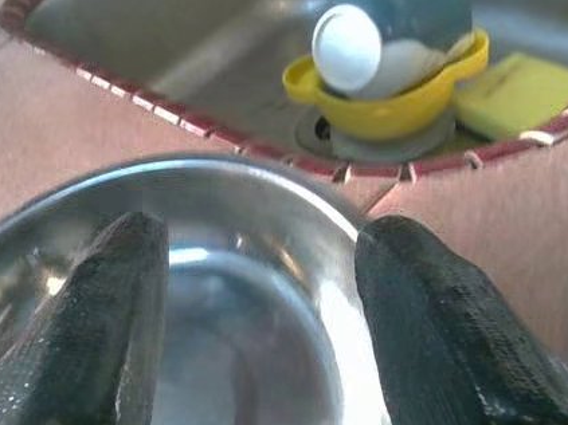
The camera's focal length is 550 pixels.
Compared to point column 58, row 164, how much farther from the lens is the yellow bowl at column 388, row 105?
About 14.7 cm further away.
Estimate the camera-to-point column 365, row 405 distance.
Approximately 12.3 cm.
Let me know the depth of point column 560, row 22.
Depth: 43.1 cm.
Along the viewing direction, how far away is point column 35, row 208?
Approximately 16.5 cm.
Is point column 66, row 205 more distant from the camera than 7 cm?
yes
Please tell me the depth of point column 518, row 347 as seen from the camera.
Point column 518, row 347 sits about 6.5 cm away.
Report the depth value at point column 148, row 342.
Depth: 7.5 cm.
